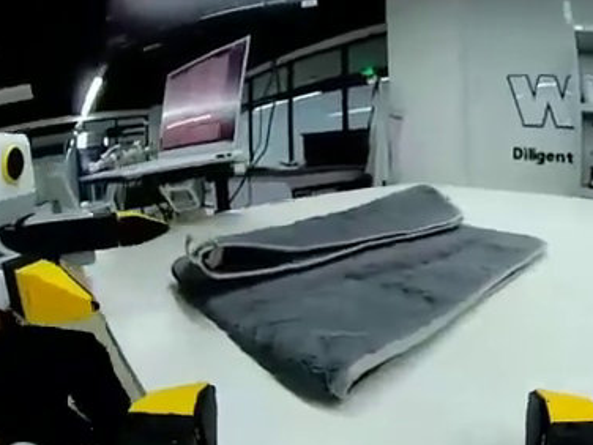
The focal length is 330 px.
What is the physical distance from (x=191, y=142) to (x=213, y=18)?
28.7 cm

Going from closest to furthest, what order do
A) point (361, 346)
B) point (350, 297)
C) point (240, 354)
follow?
point (361, 346) < point (240, 354) < point (350, 297)

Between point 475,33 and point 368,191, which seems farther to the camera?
point 475,33

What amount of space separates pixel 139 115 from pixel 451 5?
5.175m

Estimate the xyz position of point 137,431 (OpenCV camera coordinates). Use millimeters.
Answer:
(-50, 58, 76)

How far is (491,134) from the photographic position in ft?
7.978

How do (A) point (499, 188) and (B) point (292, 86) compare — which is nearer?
(A) point (499, 188)

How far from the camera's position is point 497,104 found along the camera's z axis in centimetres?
233.8

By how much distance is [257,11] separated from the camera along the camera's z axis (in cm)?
59.2

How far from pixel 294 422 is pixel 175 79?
880mm

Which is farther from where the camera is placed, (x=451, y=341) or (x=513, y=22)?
(x=513, y=22)

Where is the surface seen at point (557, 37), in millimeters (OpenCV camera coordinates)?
(2031, -1629, 1802)

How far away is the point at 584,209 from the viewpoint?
598 millimetres

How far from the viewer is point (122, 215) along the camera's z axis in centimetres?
25.5

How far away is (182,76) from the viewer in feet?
2.549

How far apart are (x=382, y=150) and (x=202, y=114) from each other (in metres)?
2.249

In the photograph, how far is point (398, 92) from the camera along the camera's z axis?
2796 mm

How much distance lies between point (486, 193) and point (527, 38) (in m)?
2.253

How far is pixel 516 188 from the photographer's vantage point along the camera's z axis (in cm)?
234.5

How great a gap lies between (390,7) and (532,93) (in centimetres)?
159.2

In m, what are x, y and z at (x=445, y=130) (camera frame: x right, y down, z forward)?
(1.228, -0.805, 2.539)

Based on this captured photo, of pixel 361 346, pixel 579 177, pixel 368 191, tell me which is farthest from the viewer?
pixel 579 177

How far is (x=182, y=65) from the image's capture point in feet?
2.548
